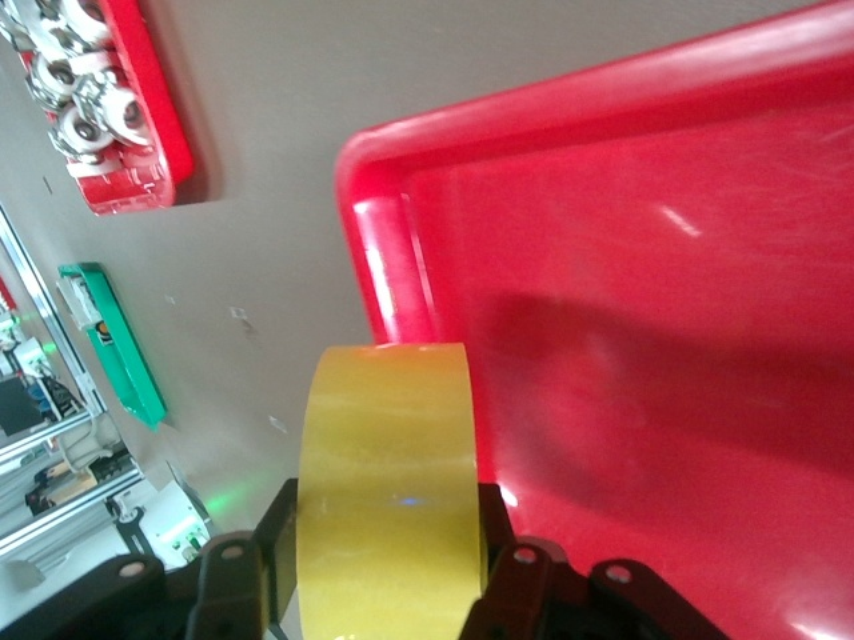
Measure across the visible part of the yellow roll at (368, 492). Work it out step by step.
Physical span ≈ 4.8 cm
Edge pixels: (298, 492), (477, 492)
Span in the image = 477 − 298 = 179 px
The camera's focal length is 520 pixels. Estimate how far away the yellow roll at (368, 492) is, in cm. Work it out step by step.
Distance = focal length × physical span ÷ span in the image = 520 × 4.8 ÷ 179 = 13.9 cm
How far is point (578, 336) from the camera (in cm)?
22.8
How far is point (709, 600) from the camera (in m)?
0.23
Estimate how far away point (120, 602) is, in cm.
9.9
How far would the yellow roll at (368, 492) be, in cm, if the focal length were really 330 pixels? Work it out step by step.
Distance = focal length × physical span ÷ span in the image = 330 × 4.8 ÷ 179 = 8.8 cm
